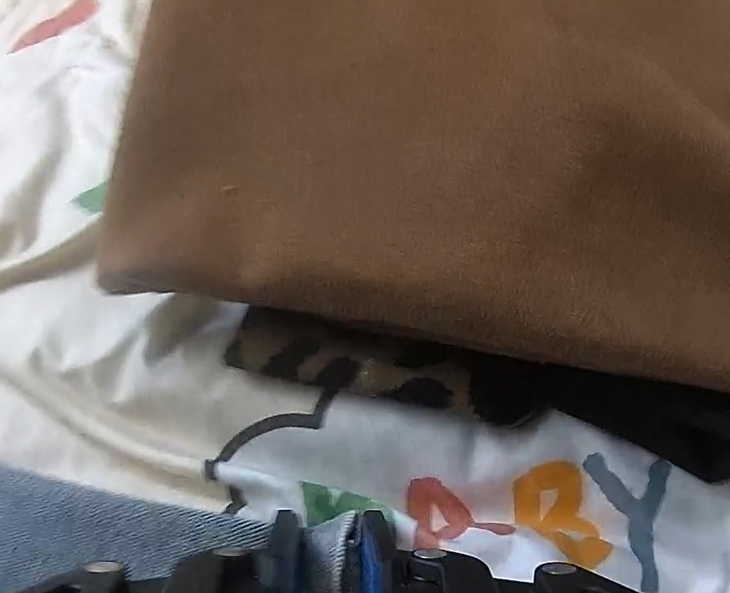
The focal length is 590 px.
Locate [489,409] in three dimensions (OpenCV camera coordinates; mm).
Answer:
(35, 31, 161)

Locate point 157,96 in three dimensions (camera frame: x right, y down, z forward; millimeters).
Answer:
(-61, -62, 164)

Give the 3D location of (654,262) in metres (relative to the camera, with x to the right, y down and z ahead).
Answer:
(0.073, -0.011, 0.139)

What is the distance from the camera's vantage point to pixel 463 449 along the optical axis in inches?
6.46

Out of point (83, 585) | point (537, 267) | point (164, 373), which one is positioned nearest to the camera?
point (83, 585)

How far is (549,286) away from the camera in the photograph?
14.1 centimetres

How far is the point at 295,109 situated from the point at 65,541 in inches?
4.92

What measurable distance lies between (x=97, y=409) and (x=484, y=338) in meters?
0.120

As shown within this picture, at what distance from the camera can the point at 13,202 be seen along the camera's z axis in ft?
0.767

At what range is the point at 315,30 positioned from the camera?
15.9 cm

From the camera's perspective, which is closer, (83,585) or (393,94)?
(83,585)

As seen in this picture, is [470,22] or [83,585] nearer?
[83,585]

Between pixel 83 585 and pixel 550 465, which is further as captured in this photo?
pixel 550 465

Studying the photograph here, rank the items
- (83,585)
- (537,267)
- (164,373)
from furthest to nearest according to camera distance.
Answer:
(164,373)
(537,267)
(83,585)

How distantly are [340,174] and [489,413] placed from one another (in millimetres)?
76

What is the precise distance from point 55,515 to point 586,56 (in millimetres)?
182

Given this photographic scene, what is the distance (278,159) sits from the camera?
0.155m

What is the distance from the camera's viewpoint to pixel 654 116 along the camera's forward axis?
142mm

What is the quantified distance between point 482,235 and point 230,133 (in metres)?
0.073

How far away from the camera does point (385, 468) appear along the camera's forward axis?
0.531 ft

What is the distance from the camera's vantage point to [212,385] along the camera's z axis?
173 millimetres

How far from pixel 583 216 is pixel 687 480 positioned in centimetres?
8.8

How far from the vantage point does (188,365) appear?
0.577 ft
